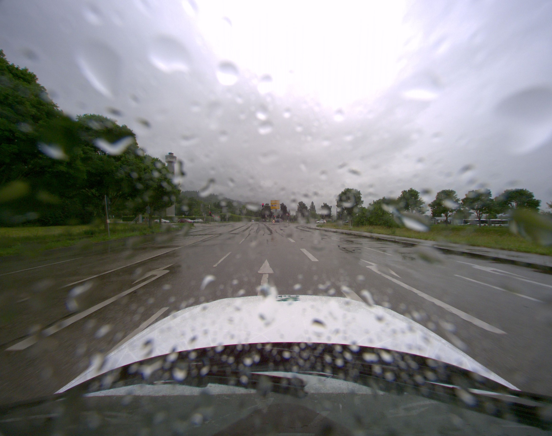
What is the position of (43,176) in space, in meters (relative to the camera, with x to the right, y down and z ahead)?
(-17.82, -2.98, 15.55)

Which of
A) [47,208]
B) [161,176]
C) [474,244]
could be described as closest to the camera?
[474,244]

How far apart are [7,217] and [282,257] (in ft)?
181

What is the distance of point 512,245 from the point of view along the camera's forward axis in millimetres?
9706

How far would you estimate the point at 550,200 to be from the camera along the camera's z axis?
27.7m

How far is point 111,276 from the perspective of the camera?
583 centimetres

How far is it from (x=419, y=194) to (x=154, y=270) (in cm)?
6067

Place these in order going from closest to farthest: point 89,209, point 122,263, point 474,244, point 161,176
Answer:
1. point 122,263
2. point 474,244
3. point 161,176
4. point 89,209

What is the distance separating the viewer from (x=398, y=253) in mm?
8762

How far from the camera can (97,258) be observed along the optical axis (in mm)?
8725

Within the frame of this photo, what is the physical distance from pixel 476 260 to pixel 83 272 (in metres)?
13.2

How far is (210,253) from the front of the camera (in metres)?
9.39

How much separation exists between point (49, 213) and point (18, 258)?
50271 millimetres

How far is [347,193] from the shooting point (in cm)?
5218

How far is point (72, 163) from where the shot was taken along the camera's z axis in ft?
51.3

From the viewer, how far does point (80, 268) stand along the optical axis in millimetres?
6961

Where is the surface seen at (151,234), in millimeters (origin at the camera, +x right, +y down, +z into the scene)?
(-12979, 1759, 20861)

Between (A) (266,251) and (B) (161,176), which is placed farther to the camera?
(B) (161,176)

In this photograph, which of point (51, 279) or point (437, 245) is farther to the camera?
point (437, 245)

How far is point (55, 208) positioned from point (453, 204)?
9369cm

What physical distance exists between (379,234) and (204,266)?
54.6 feet

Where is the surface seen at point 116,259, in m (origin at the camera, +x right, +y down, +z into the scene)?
(-6.75, 1.73, 8.53)

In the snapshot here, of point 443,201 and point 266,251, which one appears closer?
point 266,251
